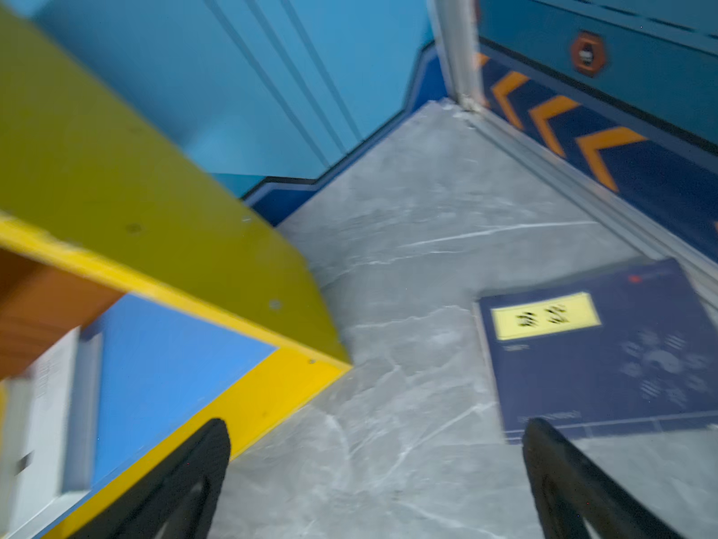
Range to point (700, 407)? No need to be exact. About 9 inches from the camera.
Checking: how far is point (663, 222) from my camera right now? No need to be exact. Approximately 13 inches.
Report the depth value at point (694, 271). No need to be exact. Somewhere near 12 inches.
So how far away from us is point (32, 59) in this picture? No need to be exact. About 8 inches.
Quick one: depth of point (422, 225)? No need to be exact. Roughly 17 inches from the viewpoint.
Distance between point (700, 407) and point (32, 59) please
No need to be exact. Best guess: 21 inches.
